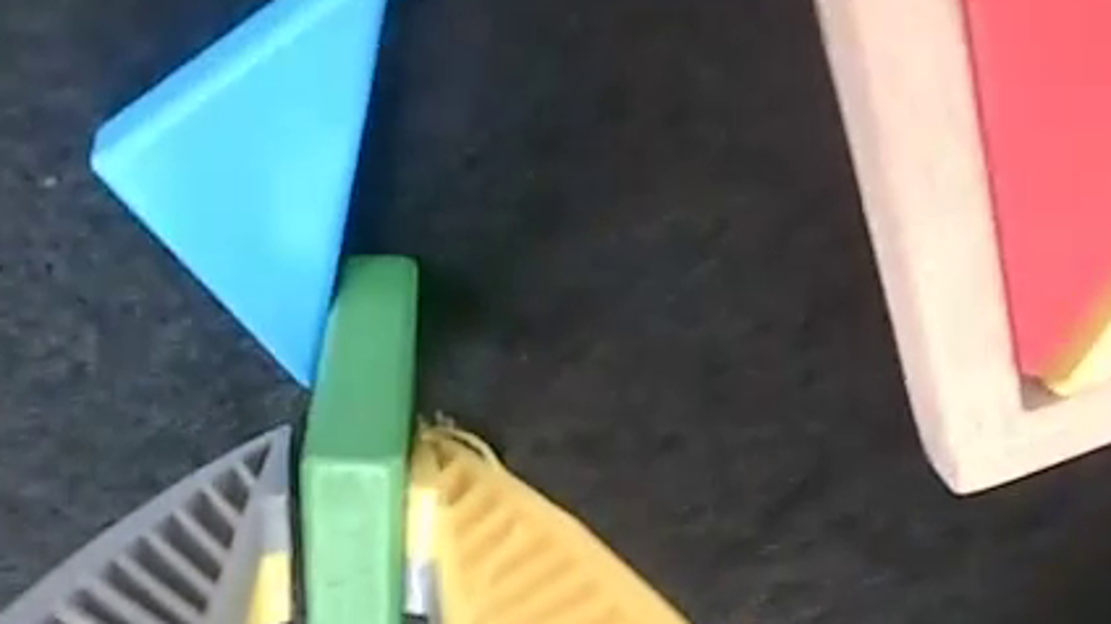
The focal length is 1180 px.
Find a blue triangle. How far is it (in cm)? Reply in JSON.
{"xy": [234, 158], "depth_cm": 12.2}
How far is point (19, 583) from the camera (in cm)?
15.2
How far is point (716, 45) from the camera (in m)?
0.122
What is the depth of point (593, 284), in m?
0.135
